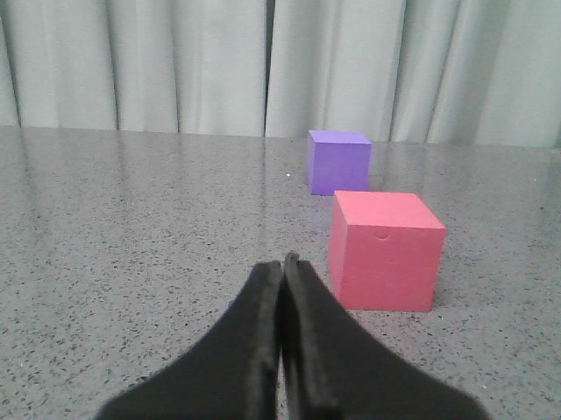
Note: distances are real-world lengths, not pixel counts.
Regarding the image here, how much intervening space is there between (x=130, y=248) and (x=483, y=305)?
10.25 inches

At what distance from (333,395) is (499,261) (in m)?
0.335

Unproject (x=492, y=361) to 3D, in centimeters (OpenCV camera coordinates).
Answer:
(11.6, 9.4, 23.9)

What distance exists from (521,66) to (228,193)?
1.778 ft

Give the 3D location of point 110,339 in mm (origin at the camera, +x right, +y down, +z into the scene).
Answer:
(-96, 83, 242)

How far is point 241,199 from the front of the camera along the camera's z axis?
1.479ft

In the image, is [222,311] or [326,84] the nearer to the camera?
[222,311]

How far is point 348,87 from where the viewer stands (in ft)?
2.276

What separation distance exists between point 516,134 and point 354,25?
341mm

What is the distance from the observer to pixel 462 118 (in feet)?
2.389

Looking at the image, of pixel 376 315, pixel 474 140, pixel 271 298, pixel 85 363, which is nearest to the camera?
pixel 271 298

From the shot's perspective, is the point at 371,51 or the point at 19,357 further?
the point at 371,51

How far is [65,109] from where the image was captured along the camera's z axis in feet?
2.271

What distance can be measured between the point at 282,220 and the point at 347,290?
0.142m

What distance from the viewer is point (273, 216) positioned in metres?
0.411

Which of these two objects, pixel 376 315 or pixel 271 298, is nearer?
pixel 271 298

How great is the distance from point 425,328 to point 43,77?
2.215 feet

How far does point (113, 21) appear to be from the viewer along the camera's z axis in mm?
655

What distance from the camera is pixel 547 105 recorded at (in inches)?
28.44

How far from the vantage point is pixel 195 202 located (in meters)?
0.435

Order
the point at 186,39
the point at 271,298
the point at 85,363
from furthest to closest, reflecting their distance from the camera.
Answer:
the point at 186,39 > the point at 85,363 > the point at 271,298

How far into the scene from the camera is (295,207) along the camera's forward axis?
434 mm

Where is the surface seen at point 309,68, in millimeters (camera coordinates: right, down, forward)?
(46, -196, 692)
